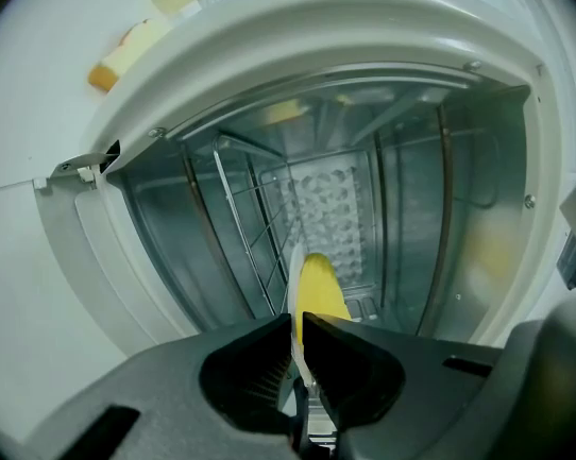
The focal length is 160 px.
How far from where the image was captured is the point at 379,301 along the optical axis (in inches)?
11.18

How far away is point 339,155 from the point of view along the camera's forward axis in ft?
0.809

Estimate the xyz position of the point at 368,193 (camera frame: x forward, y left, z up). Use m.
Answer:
(0.261, -0.140, 0.064)

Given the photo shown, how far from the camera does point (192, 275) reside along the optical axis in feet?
0.382

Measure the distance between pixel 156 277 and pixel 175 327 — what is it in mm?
41

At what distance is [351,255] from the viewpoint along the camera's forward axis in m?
0.308

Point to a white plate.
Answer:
(294, 267)

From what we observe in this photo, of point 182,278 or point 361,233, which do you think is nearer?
point 182,278

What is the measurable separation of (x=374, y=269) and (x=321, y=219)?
15.8 centimetres

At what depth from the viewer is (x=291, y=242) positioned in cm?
31.9

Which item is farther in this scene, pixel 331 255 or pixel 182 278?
pixel 331 255

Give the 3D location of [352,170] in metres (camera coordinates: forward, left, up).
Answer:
(0.252, -0.108, 0.102)

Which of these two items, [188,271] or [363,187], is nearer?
[188,271]

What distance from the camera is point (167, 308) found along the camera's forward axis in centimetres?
9.1

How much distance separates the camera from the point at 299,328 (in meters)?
0.102

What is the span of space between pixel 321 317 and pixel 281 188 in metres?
0.231

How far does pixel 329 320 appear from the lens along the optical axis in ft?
0.277

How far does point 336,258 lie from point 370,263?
73mm
